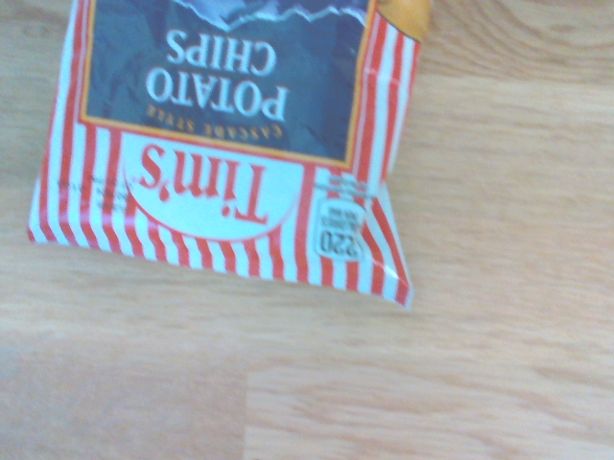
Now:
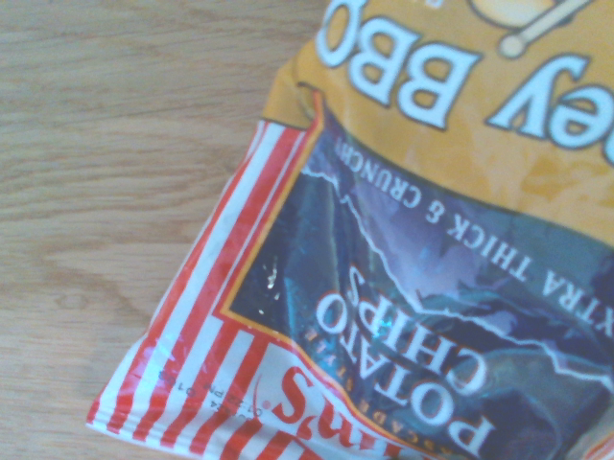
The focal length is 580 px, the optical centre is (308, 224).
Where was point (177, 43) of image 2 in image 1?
out of view
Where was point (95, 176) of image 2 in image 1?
out of view
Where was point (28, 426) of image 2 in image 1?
[0, 128]
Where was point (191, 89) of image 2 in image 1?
out of view
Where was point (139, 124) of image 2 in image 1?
out of view
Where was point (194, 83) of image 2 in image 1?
out of view
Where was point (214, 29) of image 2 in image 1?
out of view
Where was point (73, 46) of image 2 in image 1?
out of view
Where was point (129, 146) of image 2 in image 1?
out of view
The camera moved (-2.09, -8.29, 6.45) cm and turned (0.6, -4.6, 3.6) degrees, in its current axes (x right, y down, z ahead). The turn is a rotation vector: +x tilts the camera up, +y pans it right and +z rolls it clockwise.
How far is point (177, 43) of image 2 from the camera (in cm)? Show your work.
Same point in image 1: out of view, so can't triangulate
Depth ≈ 16.7 cm
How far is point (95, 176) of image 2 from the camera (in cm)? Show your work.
Same point in image 1: out of view, so can't triangulate
Depth ≈ 16.6 cm
